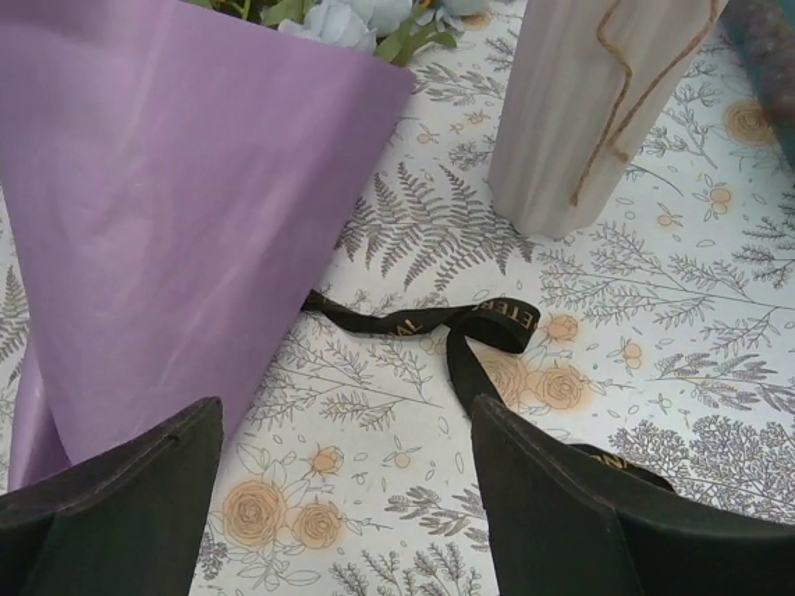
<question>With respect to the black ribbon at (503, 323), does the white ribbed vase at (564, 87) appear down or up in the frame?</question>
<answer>Up</answer>
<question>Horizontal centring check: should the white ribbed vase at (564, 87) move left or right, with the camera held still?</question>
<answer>Left</answer>
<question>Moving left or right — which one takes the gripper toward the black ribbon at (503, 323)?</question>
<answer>Right</answer>
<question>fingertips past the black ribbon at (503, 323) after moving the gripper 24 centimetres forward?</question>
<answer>Yes</answer>
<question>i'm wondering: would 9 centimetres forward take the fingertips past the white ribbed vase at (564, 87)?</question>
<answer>No</answer>
